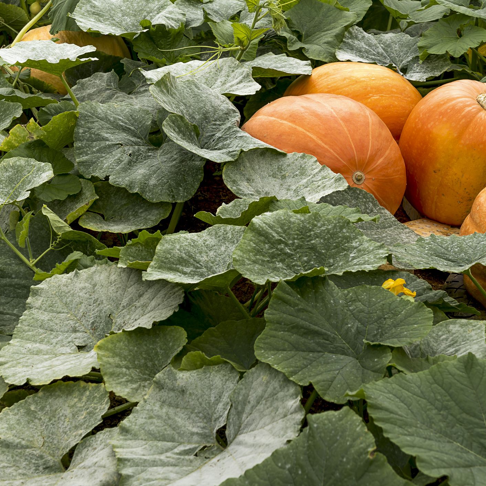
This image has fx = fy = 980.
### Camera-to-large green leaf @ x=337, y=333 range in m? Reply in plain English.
It's 1.16 m away.

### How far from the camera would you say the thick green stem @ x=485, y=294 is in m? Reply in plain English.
Approximately 1.30 m.

